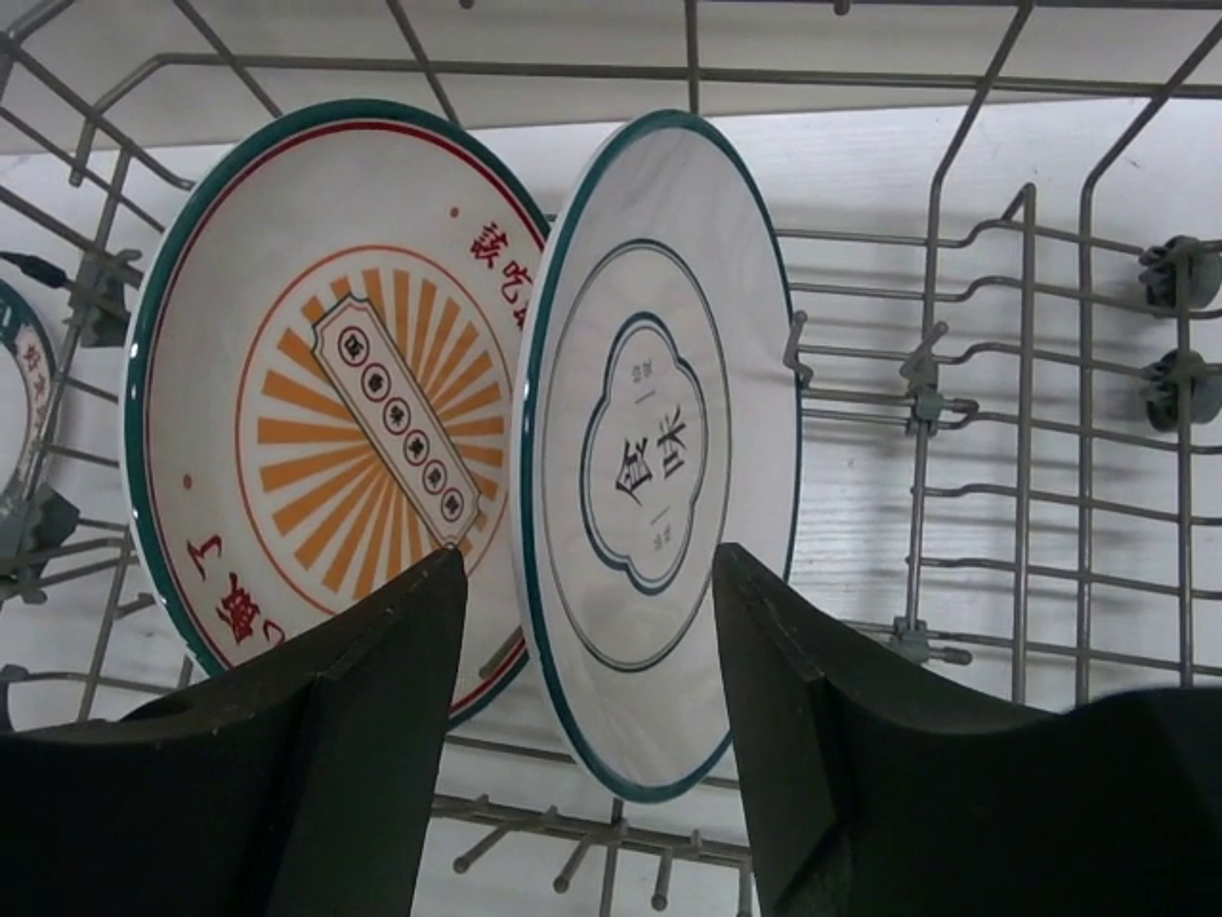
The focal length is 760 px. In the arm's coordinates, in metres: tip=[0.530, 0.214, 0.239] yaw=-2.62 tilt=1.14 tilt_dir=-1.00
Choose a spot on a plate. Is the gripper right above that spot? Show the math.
Plate: at (325, 342)
Spot straight below the gripper: (654, 620)
Error right in the image ≈ -0.087 m
Error up in the image ≈ 0.073 m
Image right, in the arm's axes = (cos(yaw), sin(yaw)) = (cos(-2.62), sin(-2.62)) = (-0.867, -0.498)
Image up, in the arm's axes = (-sin(yaw), cos(yaw)) = (0.498, -0.867)
Move = error right · image right + error up · image up = -0.087 · (-0.867, -0.498) + 0.073 · (0.498, -0.867) = (0.112, -0.020) m
Goal = tip + move = (0.530, 0.214) + (0.112, -0.020) = (0.642, 0.194) m
Distance to move = √(0.112² + (-0.020)²) = 0.114 m
Lined up (within 0.02 m)? 0.114 ≥ 0.02, so no
